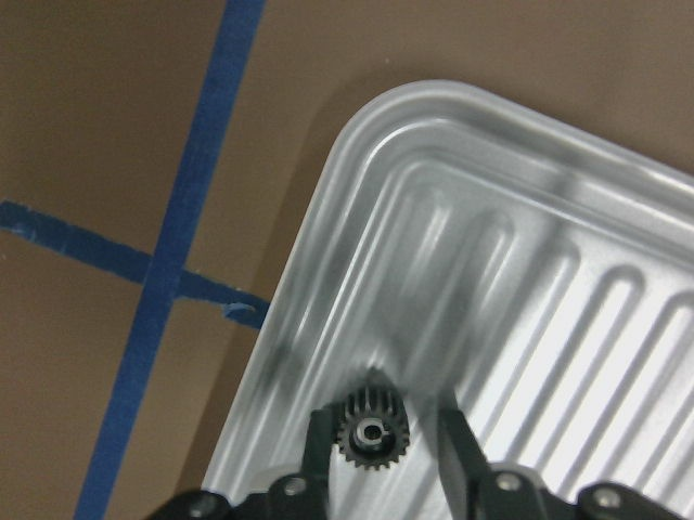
[INFO] farther from viewpoint pixel 218,462 vs pixel 581,36: pixel 218,462
[INFO] farther from viewpoint pixel 677,135 vs pixel 112,478: pixel 112,478
[INFO] camera-to-pixel 488,376 distance (meters): 0.15
[INFO] depth at pixel 564,258 (meters): 0.14
[INFO] distance camera to pixel 377,420 (meters): 0.14
